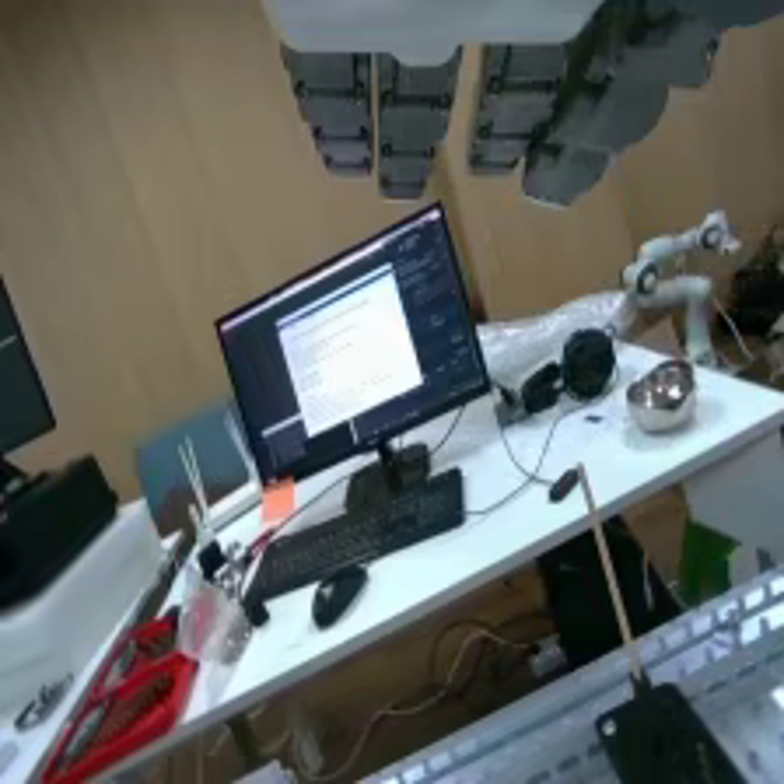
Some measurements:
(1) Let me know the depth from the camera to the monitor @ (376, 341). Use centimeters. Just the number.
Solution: 105.5
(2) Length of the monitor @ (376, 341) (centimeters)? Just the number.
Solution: 52.8
